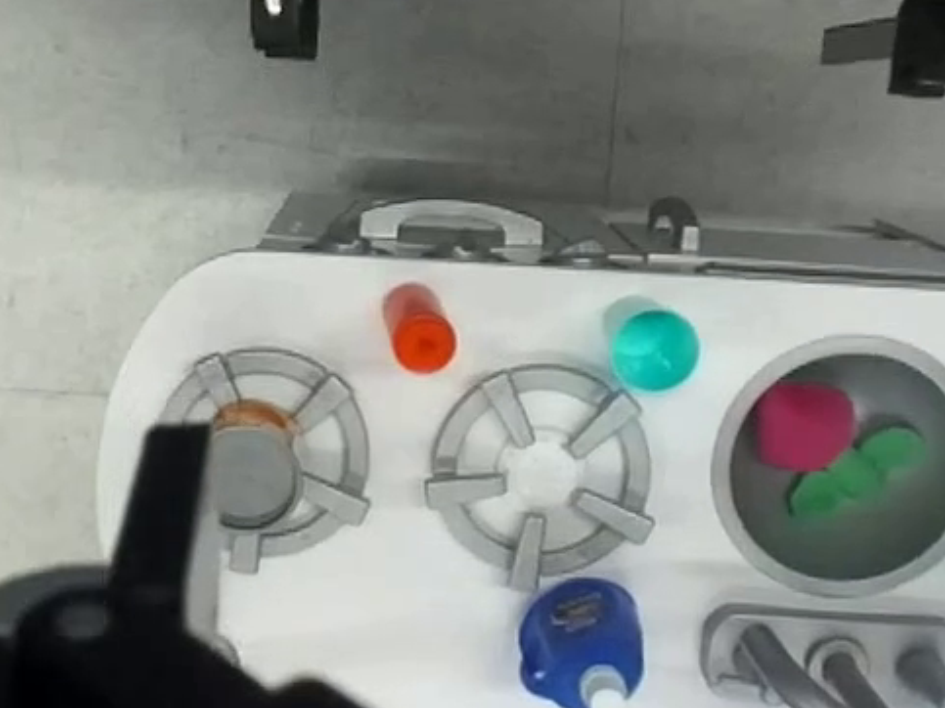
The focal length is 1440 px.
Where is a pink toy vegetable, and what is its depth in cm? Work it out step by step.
Position in the image: (805, 425)
Endpoints: (754, 427), (855, 427)
Apparent size = 855 - 754 = 101 px
Actual size: about 6.1 cm
Distance from the camera = focal length * actual size / apparent size = 1440 * 6.1 / 101 = 87.0 cm
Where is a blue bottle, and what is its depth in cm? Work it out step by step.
Position in the image: (582, 642)
Endpoints: (519, 649), (642, 642)
Apparent size = sqrt((642 - 519)^2 + (649 - 642)^2) = 123 px
Actual size: about 7.2 cm
Distance from the camera = focal length * actual size / apparent size = 1440 * 7.2 / 123 = 84.3 cm
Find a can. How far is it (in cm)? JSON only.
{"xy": [251, 480], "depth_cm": 81.6}
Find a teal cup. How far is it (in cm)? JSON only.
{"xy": [654, 345], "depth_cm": 82.3}
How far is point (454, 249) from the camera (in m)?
0.936
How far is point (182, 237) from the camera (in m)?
1.340
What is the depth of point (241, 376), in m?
0.877
